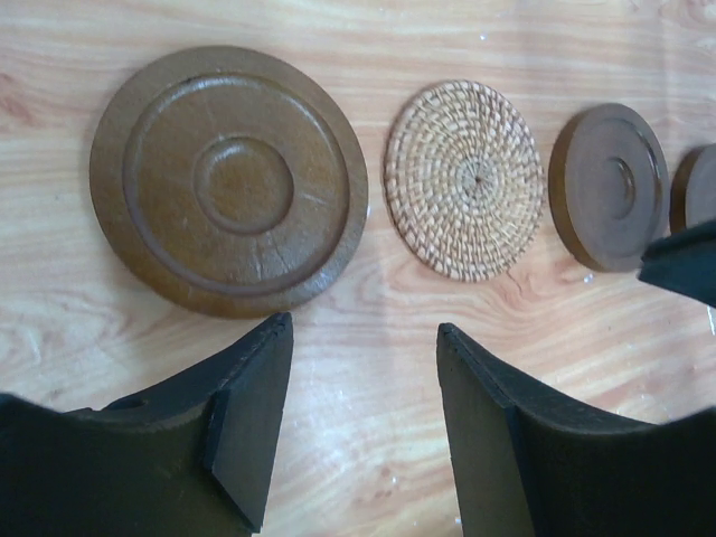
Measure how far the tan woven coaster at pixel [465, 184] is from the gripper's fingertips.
about 120 mm
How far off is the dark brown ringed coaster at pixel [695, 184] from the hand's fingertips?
about 316 mm
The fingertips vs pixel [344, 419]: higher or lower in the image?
higher
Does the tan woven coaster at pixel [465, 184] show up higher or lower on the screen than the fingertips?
higher
